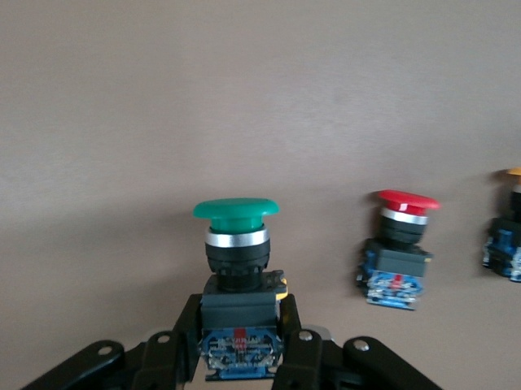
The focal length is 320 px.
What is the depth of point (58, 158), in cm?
22.6
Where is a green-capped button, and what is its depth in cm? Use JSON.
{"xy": [234, 215], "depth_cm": 13.6}
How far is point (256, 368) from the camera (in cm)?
13.6
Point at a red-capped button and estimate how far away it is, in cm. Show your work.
Pixel: (404, 202)
Opposite edges: (406, 213), (411, 193)
Span in the image = √((411 - 406)² + (213 - 193)²) = 21 px
Physical span ≈ 1.4 cm
Depth = focal length × physical span / span in the image = 320 × 1.4 / 21 = 21.3 cm
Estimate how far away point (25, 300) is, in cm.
23.5
